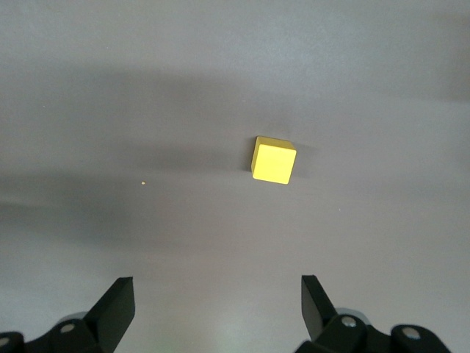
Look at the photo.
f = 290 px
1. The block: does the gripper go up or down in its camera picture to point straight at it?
up
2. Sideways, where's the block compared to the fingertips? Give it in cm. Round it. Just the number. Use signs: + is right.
+6
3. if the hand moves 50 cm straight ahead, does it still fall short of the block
No
